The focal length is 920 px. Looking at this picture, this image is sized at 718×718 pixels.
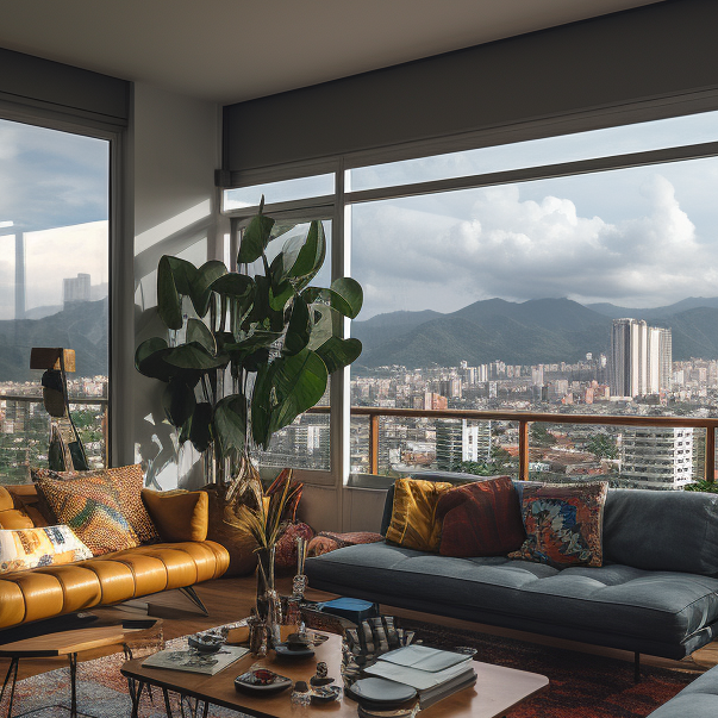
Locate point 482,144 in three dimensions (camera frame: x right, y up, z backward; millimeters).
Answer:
(727, 1251, -5598)

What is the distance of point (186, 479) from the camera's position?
661 cm

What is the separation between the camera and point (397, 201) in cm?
635

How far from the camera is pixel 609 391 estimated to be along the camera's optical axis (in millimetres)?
5783

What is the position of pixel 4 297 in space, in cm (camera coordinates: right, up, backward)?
(-217, 37, -563)

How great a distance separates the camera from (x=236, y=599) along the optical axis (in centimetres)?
519

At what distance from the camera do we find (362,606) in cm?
410

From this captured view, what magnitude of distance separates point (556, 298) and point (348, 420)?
1619 mm

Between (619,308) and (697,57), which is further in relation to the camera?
(619,308)

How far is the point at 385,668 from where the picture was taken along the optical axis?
2.58 meters

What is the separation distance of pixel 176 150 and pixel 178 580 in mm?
3177

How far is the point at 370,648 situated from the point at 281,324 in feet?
11.1

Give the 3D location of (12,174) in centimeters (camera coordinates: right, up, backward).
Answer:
(-211, 111, -568)

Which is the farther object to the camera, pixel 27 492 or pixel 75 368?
pixel 75 368

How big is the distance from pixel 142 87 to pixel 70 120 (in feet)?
1.98

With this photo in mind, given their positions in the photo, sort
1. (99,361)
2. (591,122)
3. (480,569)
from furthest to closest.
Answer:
(99,361) → (591,122) → (480,569)

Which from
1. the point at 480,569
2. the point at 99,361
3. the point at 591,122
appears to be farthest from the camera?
the point at 99,361

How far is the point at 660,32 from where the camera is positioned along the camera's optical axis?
493 cm

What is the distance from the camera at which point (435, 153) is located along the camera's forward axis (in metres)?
5.81

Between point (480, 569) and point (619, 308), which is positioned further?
point (619, 308)

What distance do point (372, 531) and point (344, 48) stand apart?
2976 millimetres

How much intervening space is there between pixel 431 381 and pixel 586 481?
1628mm

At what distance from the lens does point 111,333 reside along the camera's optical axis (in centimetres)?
618
